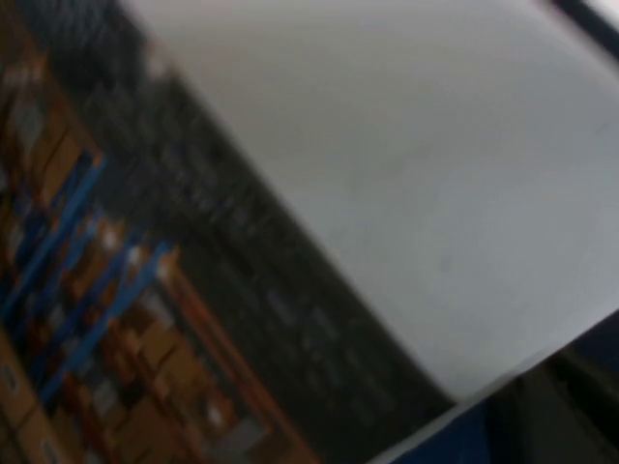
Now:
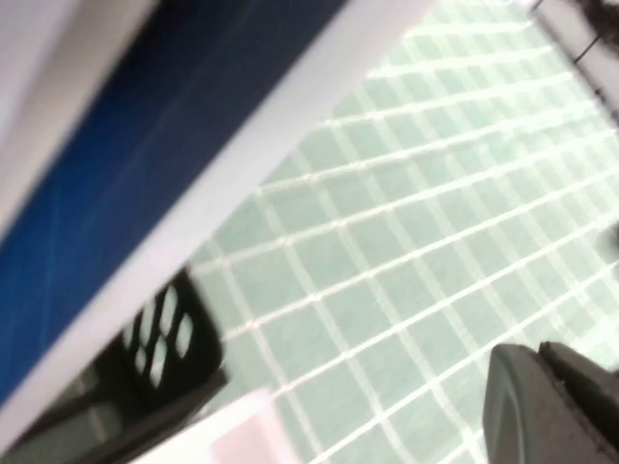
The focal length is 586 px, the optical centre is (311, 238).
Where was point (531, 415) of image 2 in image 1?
on the gripper
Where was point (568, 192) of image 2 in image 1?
out of view
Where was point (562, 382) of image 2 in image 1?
on the gripper
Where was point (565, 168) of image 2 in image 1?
out of view
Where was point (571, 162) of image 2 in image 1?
out of view
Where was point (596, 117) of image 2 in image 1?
out of view
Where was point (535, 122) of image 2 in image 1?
out of view
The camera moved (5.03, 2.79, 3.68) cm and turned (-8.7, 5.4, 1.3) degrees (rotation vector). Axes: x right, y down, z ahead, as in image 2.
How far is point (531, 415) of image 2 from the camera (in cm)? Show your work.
In image 1: it moves with the camera, so can't triangulate
Depth ≈ 8.6 cm
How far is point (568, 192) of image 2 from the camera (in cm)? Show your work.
In image 1: out of view, so can't triangulate
Depth ≈ 56.3 cm
